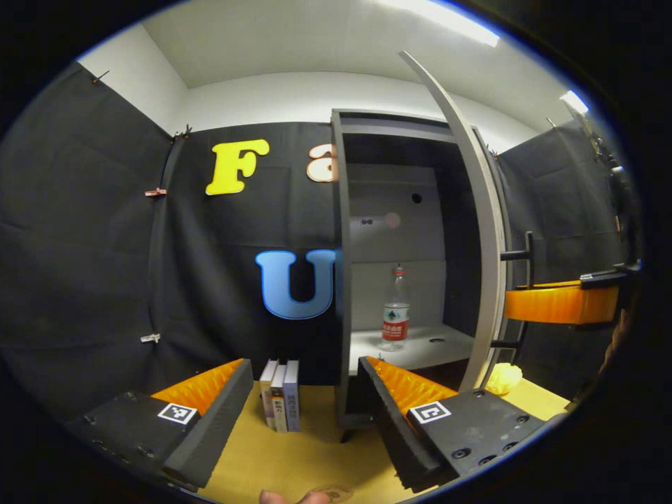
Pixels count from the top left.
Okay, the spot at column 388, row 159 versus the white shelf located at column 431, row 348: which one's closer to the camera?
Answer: The white shelf located at column 431, row 348 is closest.
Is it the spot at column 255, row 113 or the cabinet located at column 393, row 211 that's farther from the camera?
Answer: The spot at column 255, row 113.
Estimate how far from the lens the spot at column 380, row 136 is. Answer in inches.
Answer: 18.2 in.
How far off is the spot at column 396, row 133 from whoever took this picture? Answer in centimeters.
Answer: About 44.8 cm from the camera.
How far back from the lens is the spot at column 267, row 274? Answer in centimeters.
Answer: It's 80.1 cm away.
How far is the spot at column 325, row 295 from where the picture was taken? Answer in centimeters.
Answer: Around 81.7 cm.
